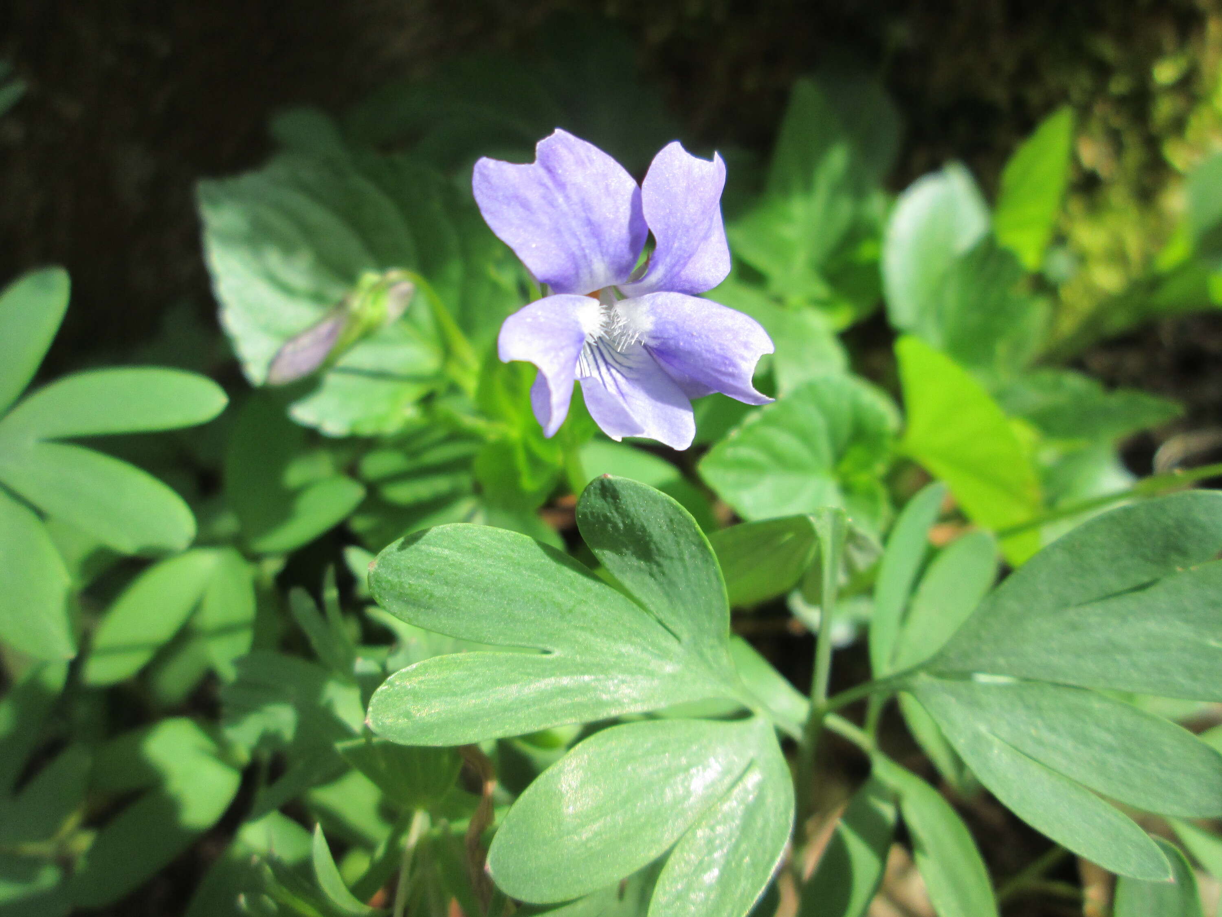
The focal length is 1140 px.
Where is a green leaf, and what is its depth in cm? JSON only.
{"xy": [534, 618], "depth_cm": 6.9}
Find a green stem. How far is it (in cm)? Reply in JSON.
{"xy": [823, 659], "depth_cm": 8.2}
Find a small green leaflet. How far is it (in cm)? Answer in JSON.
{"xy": [967, 444], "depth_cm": 10.5}
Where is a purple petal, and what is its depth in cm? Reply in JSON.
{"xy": [565, 213], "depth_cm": 7.0}
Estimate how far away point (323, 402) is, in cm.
10.3
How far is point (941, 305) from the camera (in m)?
0.12
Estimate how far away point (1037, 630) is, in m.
0.07
